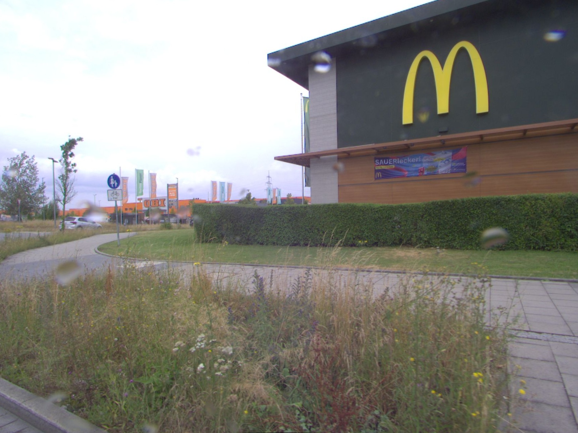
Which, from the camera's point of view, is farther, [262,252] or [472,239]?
[262,252]

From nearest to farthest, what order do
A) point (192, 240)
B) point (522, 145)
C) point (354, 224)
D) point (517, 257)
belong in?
point (517, 257) → point (354, 224) → point (522, 145) → point (192, 240)

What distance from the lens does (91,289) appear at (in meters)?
5.85

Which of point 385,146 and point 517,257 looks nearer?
point 517,257

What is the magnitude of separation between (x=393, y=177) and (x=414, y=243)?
22.1ft

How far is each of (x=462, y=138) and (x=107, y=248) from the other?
14.7 meters

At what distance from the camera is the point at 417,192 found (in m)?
16.3

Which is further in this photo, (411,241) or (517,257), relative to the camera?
(411,241)

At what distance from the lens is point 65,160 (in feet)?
71.5

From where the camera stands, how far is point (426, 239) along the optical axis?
10.4m

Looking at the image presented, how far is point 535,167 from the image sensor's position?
14.0 m

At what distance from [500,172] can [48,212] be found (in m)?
75.7

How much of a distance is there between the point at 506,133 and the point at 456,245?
6.80 m

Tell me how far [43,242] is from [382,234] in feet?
50.1

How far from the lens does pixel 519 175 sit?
14.3m

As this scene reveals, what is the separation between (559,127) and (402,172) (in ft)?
19.0

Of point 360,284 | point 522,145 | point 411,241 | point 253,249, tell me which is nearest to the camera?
point 360,284

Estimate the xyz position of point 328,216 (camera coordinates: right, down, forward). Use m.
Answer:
(1.30, 0.01, 11.90)

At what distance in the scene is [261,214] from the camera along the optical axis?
44.0ft

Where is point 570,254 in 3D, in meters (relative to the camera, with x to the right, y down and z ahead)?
(6.64, 0.86, 8.55)

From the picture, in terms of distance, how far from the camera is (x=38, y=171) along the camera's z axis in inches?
2148

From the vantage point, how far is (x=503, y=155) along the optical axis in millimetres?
14590

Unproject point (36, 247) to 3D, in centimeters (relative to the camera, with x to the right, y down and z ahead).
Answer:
(-1121, 133, 1543)
